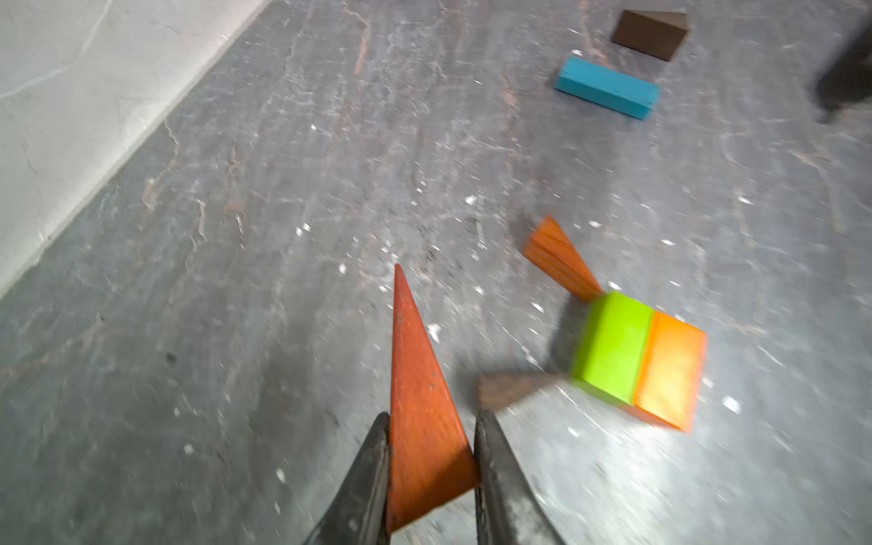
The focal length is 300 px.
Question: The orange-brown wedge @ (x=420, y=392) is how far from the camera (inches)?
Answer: 3.2

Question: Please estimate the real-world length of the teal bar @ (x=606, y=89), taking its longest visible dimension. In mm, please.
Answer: 89

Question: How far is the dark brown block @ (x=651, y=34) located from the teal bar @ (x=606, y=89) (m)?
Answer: 0.085

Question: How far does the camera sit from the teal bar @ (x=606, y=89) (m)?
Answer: 0.286

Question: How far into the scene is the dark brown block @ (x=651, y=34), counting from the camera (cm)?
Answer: 30.5

